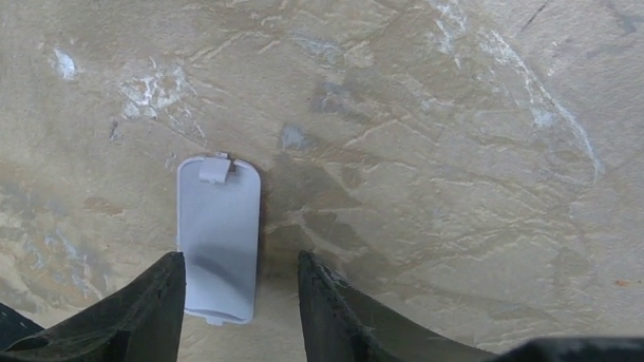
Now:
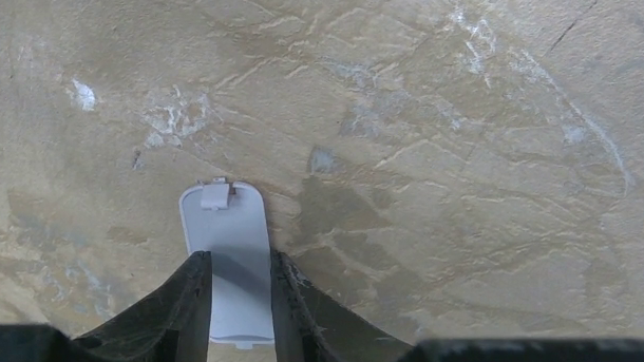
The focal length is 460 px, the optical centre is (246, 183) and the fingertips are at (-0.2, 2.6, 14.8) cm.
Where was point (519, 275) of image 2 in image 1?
[487, 262]
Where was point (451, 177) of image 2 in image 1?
[420, 159]
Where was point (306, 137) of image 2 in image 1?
[278, 113]
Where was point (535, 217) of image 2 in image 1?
[504, 203]
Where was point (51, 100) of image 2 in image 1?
[33, 69]
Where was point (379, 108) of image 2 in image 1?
[350, 85]
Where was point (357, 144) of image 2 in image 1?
[327, 121]
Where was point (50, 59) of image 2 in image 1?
[32, 28]
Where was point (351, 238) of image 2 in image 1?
[321, 217]
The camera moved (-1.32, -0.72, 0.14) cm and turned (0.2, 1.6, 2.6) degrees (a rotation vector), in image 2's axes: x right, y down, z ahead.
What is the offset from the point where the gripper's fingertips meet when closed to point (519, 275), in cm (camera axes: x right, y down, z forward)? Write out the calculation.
In image 1: (487, 262)
Lens distortion: small
With the camera's turn undone = (487, 262) rotated by (-0.2, -1.6, -2.6) degrees = (474, 252)
Shift in x = 474 - 519 = -45 px
Pixels from centre = 474 - 246 = 228 px
Depth = (focal length · move right - pixels from centre · move ahead) / shift = (460 · (-1.32) - 228 · 0.14) / (-45) = (-607.2 - 31.92) / (-45) = -639.12 / (-45) = 14.2 cm
Right of the camera ≈ 8.6 cm
Down from the camera ≈ 2.9 cm
Offset = (right, down, depth) - fingertips = (8.6, 2.9, 14.2) - (-0.2, 2.6, 14.8) = (8.8, 0.3, -0.6) cm
Between the fingers? no
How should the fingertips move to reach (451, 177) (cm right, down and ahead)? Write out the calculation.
In image 1: (420, 159)
Lens distortion: small
With the camera's turn undone = (420, 159) rotated by (-0.2, -1.6, -2.6) degrees = (404, 153)
Shift in x = 404 - 451 = -47 px
Pixels from centre = 404 - 246 = 158 px
Depth = (focal length · move right - pixels from centre · move ahead) / shift = (460 · (-1.32) - 158 · 0.14) / (-47) = (-607.2 - 22.12) / (-47) = -629.32 / (-47) = 13.4 cm
Right of the camera = (x - centre x) · depth / focal length = (451 - 246) · 13.4 / 460 = 6.0 cm
Down from the camera = (y - centre y) · depth / focal length = (177 - 183) · 13.4 / 460 = -0.2 cm
Offset = (right, down, depth) - fingertips = (6.0, -0.2, 13.4) - (-0.2, 2.6, 14.8) = (6.2, -2.8, -1.4) cm
Between the fingers? no
